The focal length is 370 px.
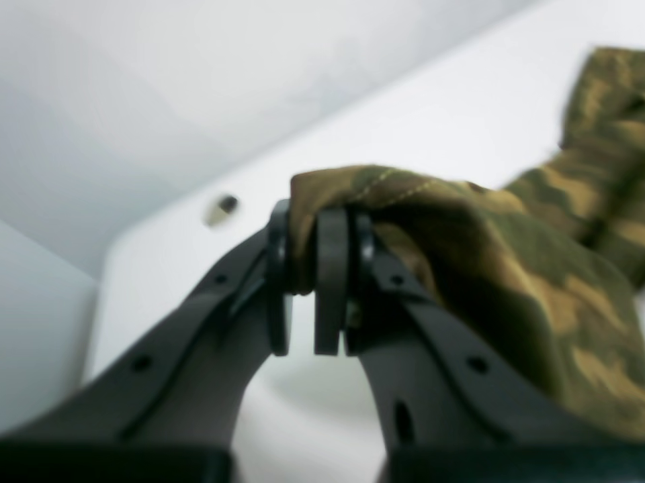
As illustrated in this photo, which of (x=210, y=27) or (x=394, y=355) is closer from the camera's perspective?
(x=394, y=355)

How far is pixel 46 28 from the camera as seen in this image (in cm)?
46.5

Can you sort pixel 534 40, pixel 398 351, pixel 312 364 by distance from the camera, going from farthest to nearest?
pixel 534 40, pixel 312 364, pixel 398 351

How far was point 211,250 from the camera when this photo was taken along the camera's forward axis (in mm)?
522

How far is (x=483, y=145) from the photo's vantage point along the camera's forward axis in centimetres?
42.3

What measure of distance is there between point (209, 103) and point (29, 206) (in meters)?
0.381

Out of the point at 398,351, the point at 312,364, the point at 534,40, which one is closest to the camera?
the point at 398,351

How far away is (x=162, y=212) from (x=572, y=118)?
61.3cm

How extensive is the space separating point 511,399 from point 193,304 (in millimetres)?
61

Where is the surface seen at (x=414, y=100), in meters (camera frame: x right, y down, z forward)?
(0.131, -0.203, 0.530)

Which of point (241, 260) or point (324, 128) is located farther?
point (324, 128)

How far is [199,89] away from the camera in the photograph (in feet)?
1.817

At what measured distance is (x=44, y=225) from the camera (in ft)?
2.172

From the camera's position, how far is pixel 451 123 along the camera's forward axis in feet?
1.537

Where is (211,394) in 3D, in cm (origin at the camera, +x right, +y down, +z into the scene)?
(-2.3, 3.1, 7.3)

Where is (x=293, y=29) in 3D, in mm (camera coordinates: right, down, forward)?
(-42, -301, 517)

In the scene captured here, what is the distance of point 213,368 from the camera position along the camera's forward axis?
73mm

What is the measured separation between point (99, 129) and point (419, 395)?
0.654 m

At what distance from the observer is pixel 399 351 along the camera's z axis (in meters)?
0.080

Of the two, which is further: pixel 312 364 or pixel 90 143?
pixel 90 143

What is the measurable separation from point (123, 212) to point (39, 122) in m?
0.194

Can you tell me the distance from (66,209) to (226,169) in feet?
0.991

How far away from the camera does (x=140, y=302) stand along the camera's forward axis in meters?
0.523
